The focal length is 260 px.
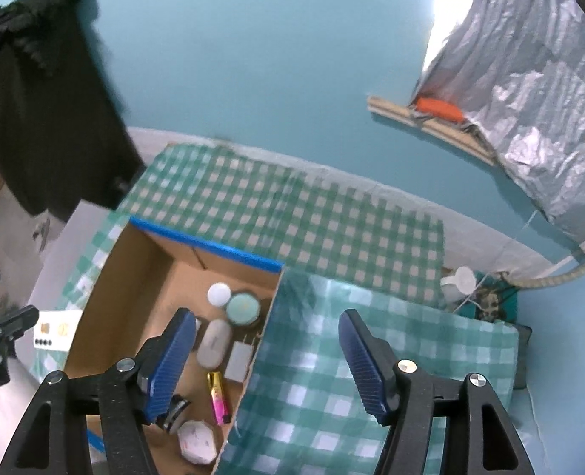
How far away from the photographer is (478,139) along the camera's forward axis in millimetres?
548

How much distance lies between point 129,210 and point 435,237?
1.09 m

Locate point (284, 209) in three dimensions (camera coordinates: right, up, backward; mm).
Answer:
(-25, 88, -833)

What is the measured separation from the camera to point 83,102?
665mm

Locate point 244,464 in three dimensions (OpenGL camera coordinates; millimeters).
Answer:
(-58, -316, -259)

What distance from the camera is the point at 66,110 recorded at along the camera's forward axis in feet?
1.97

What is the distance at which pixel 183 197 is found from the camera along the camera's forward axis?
2.864ft

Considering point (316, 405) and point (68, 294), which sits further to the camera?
point (68, 294)

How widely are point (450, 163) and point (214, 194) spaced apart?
0.79 metres

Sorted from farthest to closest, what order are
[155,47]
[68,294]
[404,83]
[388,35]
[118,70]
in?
[118,70] → [155,47] → [404,83] → [388,35] → [68,294]

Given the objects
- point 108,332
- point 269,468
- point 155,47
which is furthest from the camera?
point 155,47

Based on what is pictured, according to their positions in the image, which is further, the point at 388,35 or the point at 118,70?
the point at 118,70

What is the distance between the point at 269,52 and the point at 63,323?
770 millimetres

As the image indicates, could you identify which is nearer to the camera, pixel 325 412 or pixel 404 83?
pixel 325 412

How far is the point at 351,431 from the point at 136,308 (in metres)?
0.38

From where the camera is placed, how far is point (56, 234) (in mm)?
1120

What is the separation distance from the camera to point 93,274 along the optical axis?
0.37 m

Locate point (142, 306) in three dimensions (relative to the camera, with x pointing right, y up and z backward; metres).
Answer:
(-0.236, -0.108, -0.356)

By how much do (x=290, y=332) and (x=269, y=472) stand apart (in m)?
0.22

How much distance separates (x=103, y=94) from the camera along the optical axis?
0.75m

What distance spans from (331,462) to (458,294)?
2.892 feet

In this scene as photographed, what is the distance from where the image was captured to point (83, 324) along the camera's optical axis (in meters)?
0.24

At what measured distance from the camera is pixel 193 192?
885mm
